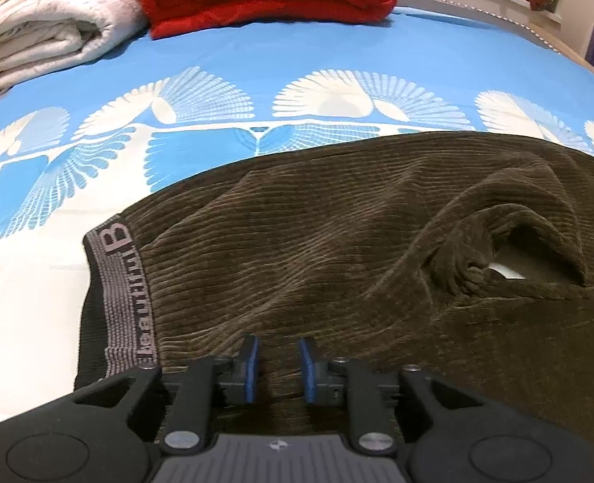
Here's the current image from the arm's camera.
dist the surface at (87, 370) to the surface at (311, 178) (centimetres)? 23.4
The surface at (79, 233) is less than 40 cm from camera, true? Yes.
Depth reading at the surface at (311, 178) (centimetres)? 28.3
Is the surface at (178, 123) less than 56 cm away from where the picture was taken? Yes.
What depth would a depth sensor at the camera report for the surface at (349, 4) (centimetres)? 59.2
